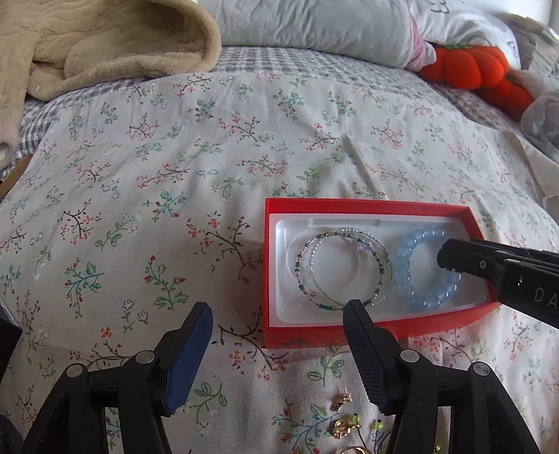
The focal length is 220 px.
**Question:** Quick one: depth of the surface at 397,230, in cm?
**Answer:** 18.7

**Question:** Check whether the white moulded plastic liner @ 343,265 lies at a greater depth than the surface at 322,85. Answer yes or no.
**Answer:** No.

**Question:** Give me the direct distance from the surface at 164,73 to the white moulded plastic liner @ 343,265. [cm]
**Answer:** 39.8

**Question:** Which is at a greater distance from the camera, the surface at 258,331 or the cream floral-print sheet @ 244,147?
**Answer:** cream floral-print sheet @ 244,147

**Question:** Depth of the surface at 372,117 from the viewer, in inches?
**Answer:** 14.1

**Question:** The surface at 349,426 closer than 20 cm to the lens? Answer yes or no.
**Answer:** Yes.

